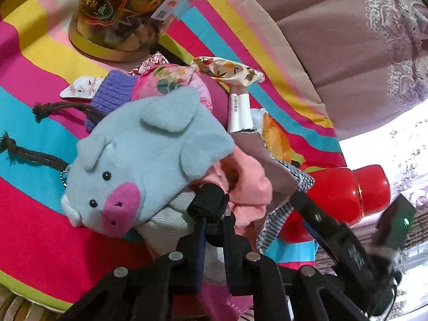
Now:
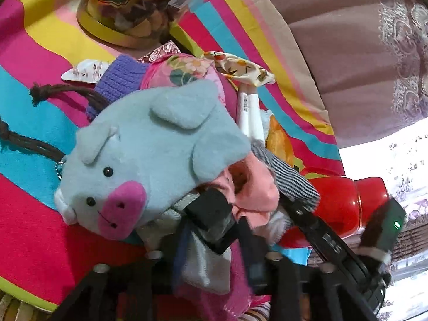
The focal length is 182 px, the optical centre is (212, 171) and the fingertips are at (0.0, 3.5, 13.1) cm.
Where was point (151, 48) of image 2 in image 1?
[141, 60]
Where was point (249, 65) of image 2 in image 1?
[237, 67]
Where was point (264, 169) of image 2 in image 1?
[253, 163]
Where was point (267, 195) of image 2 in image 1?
[259, 189]
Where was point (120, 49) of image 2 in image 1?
[112, 64]
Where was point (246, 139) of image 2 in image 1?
[230, 138]
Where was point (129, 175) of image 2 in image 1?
[124, 178]
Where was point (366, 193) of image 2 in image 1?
[366, 181]
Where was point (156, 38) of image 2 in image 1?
[146, 50]
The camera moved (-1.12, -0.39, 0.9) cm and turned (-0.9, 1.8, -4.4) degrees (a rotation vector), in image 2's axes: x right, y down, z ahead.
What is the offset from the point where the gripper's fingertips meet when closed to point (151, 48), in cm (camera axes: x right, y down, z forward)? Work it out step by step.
In image 1: (141, 60)
Lens distortion: too large to triangulate
Depth ~ 18.2 cm
Right of the camera ~ -7.8 cm
Down from the camera ~ -15.7 cm
Offset = (right, down, depth) - fingertips = (-7.8, -15.7, 18.2) - (0.0, 3.5, 13.1) = (-7.8, -19.2, 5.1) cm
If I closed now, would that point be between the fingertips? no
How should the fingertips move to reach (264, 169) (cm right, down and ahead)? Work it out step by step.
In image 1: (253, 163)
Lens distortion: small
Without the rotation = (253, 163) rotated by (0.9, -1.8, 4.4) degrees = (248, 163)
Shift in x = 248 - 264 = -16 px
Pixels from centre = 248 - 212 = 36 px
Depth = (focal length * move right - pixels from centre * move ahead) / shift = (182 * (-1.12) - 36 * 0.9) / (-16) = (-203.84 - 32.4) / (-16) = -236.24 / (-16) = 14.8 cm
Right of the camera = (x - centre x) * depth / focal length = (264 - 212) * 14.8 / 182 = 4.2 cm
Down from the camera = (y - centre y) * depth / focal length = (169 - 171) * 14.8 / 182 = -0.2 cm
Offset = (right, down, depth) - fingertips = (4.2, -0.2, 14.8) - (0.0, 3.5, 13.1) = (4.2, -3.7, 1.7) cm
If I closed now, would that point be between the fingertips? no
